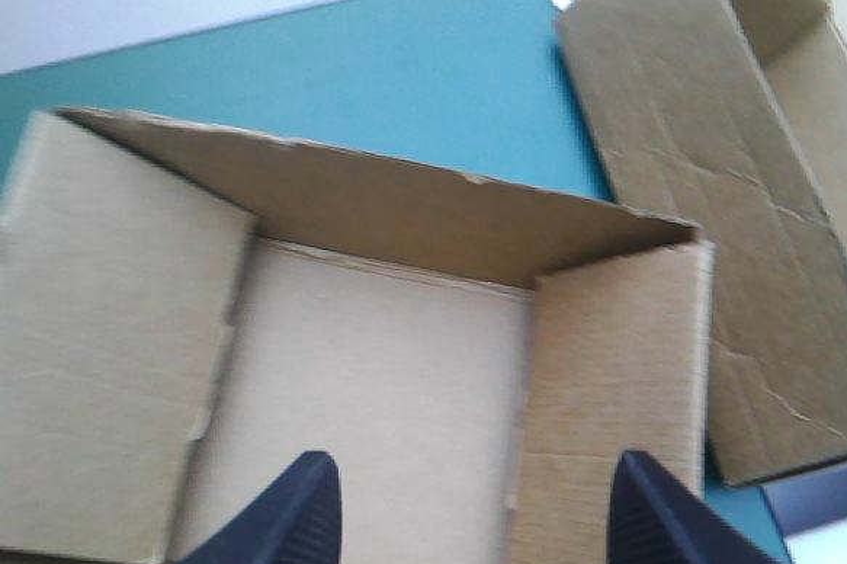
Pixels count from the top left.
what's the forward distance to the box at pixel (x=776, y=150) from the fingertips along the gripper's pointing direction 22.7cm.
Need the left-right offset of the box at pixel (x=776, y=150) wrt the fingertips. Something like 13.9cm right.
